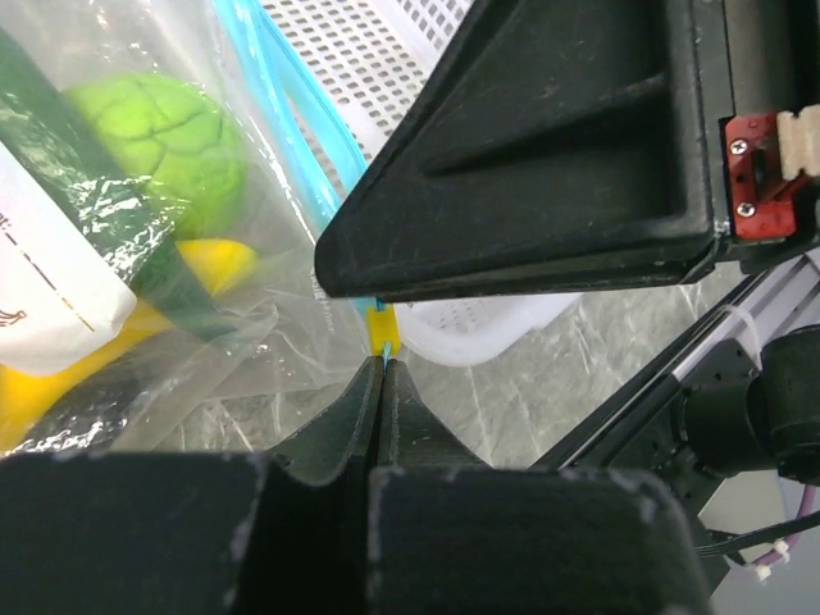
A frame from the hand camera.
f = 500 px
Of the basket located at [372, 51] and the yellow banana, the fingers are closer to the yellow banana.
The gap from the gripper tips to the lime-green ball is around 12.9 cm.
